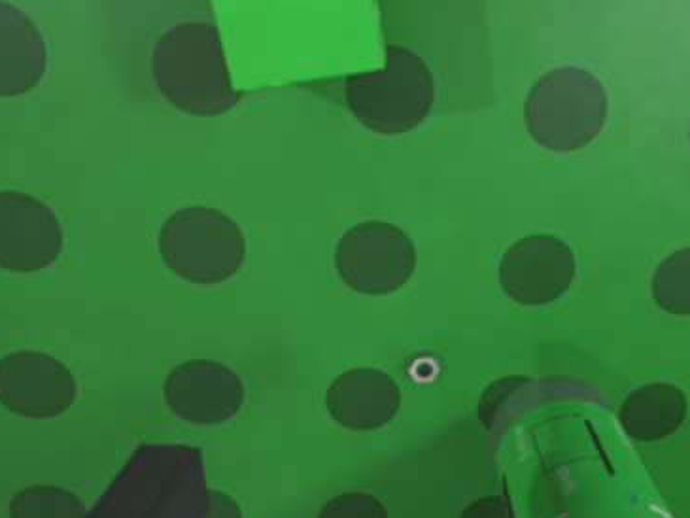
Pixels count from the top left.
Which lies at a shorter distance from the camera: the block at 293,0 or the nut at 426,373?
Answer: the block
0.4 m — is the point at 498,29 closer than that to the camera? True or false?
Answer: true
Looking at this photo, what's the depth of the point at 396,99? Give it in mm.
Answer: 181 mm
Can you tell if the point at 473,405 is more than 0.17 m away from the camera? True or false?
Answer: true
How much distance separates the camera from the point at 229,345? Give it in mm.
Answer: 220 mm
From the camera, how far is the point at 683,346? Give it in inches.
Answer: 8.2 in
